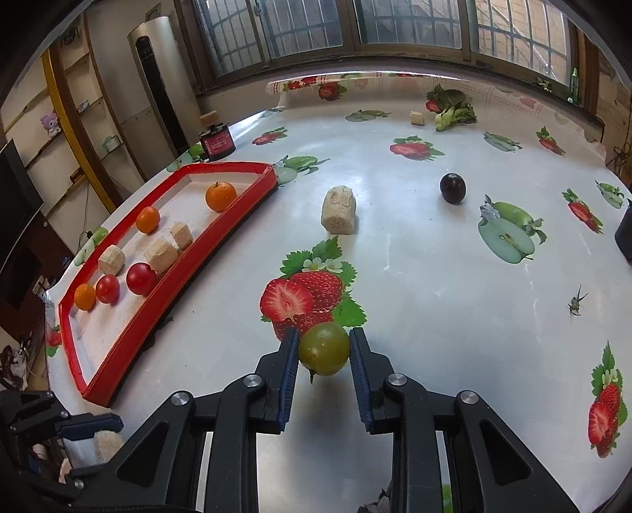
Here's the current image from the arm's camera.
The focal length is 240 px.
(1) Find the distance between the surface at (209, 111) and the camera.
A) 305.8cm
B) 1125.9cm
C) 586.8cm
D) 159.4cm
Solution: D) 159.4cm
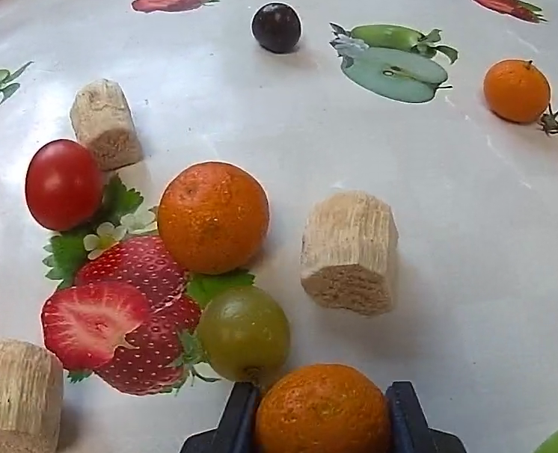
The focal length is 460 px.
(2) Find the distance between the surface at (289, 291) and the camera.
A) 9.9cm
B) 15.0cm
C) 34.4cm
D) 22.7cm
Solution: B) 15.0cm
